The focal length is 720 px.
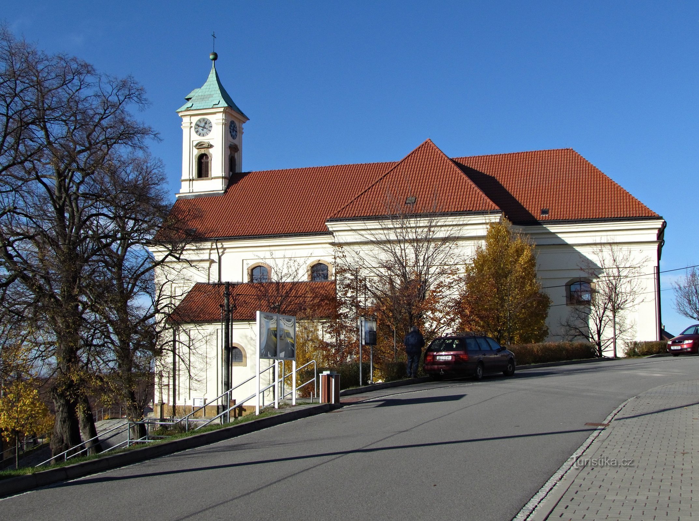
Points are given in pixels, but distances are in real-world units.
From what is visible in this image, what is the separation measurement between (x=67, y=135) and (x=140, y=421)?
420 inches

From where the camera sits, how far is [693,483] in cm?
795

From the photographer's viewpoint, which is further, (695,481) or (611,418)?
(611,418)

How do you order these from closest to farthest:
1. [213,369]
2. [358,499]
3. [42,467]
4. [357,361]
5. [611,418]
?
1. [358,499]
2. [42,467]
3. [611,418]
4. [357,361]
5. [213,369]

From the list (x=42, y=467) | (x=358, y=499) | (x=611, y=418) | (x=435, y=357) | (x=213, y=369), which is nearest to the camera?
(x=358, y=499)

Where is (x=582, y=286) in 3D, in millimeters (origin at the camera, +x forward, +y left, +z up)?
(45219, -14593, -1624)

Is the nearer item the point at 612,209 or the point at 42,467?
the point at 42,467

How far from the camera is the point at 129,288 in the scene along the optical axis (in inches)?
1069

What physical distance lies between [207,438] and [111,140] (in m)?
19.2

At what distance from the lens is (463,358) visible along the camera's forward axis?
22.4m

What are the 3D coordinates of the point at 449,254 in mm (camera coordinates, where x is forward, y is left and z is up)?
(37188, -5165, 328)

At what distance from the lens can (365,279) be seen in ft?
110

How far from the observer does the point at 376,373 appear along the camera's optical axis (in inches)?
1047

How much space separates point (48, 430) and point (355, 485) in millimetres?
40579

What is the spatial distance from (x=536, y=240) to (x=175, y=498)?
133 feet

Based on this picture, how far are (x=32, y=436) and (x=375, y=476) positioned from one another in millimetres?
44324

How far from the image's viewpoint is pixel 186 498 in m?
7.73

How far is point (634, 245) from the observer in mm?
44188

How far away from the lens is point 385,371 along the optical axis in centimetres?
2373

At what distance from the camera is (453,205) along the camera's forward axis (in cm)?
4006

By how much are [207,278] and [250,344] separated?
894 centimetres

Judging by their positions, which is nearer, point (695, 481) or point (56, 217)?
point (695, 481)

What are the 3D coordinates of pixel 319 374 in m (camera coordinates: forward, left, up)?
(19.14, 0.79, -3.03)
